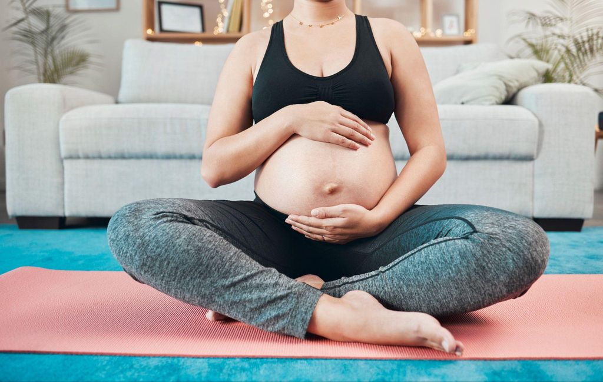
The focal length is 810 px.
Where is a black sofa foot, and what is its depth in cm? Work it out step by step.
Position in the image: (560, 223)
Edges: (533, 221), (582, 225)
Span in pixels = sqrt((582 - 533)^2 + (225 - 221)^2) = 49 px
Physical span ≈ 15.5 cm
Depth = focal length * physical span / span in pixels = 810 * 15.5 / 49 = 256.2 cm
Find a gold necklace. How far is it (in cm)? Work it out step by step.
Position in the image: (319, 25)
Edges: (292, 17), (345, 15)
Span in pixels = sqrt((345 - 292)^2 + (17 - 15)^2) = 53 px
Physical span ≈ 11.8 cm
Depth = focal length * physical span / span in pixels = 810 * 11.8 / 53 = 180.3 cm
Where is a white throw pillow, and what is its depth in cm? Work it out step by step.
Position in the image: (489, 81)
Edges: (434, 95), (552, 66)
Span in pixels = sqrt((552 - 434)^2 + (95 - 66)^2) = 122 px
Physical span ≈ 40.9 cm
Depth = focal length * physical span / span in pixels = 810 * 40.9 / 122 = 271.5 cm
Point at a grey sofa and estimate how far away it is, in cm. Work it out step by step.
Position in the image: (174, 123)
Edges: (9, 135), (592, 148)
Span in pixels = sqrt((592 - 9)^2 + (148 - 135)^2) = 583 px
Physical span ≈ 185.5 cm
Depth = focal length * physical span / span in pixels = 810 * 185.5 / 583 = 257.7 cm
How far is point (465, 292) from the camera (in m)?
1.537
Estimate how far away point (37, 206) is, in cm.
260.1
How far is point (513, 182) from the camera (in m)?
2.578
